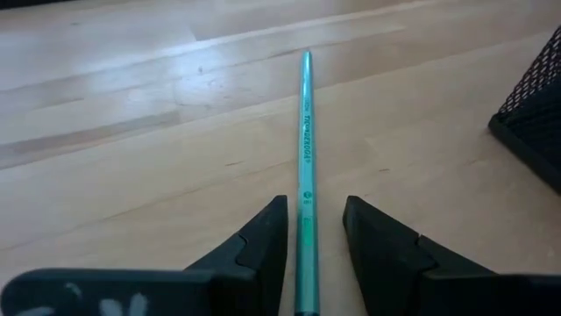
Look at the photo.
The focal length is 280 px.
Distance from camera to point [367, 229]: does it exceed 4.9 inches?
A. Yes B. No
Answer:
B. No
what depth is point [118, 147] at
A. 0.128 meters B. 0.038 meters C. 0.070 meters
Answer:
A. 0.128 meters
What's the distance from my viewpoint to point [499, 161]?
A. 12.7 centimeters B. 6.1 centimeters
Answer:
A. 12.7 centimeters
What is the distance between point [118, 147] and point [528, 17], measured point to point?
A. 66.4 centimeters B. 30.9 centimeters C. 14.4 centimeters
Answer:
B. 30.9 centimeters
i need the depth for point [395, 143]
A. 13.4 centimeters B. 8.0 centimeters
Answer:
A. 13.4 centimeters
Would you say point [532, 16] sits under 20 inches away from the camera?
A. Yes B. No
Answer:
A. Yes
